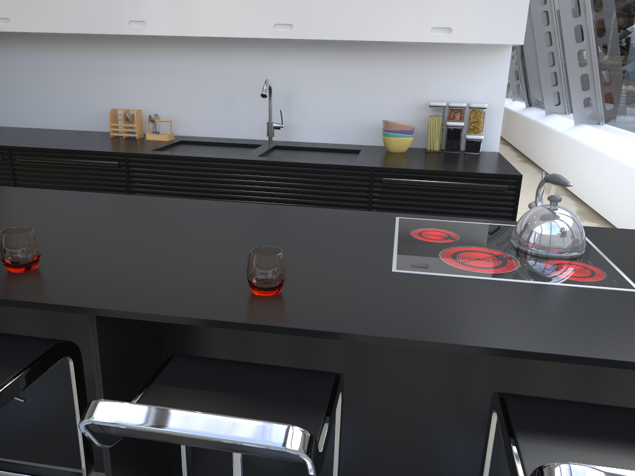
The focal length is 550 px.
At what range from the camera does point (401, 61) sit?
3591 mm

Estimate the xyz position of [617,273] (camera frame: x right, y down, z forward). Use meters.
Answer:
(0.83, 0.10, 1.53)

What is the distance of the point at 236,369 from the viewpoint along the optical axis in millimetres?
1217

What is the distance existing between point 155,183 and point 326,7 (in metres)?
1.45

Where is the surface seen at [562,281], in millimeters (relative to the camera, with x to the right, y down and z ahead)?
(652, 115, 1465)

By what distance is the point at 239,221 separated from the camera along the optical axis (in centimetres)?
192

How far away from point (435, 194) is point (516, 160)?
6.19 meters

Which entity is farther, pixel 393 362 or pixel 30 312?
pixel 30 312

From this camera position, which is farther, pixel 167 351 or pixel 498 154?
pixel 498 154

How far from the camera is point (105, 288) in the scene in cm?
134

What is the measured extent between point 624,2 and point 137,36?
187 inches

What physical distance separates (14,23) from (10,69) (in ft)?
1.84

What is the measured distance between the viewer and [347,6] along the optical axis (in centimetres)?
322

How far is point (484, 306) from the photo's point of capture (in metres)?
1.30

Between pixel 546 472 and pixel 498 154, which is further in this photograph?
pixel 498 154

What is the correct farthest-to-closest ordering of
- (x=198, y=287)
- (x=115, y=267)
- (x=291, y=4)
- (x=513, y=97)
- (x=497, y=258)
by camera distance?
(x=513, y=97) > (x=291, y=4) > (x=497, y=258) > (x=115, y=267) > (x=198, y=287)

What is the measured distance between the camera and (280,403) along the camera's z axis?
110cm

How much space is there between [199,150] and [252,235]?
1.84m

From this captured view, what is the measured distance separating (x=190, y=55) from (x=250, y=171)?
1.21m

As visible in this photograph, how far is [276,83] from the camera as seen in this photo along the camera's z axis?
376 centimetres

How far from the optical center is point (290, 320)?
1200 mm

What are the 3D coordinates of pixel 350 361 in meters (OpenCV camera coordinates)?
(0.09, 0.34, 1.54)

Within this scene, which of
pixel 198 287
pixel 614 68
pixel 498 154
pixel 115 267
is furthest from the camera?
pixel 614 68
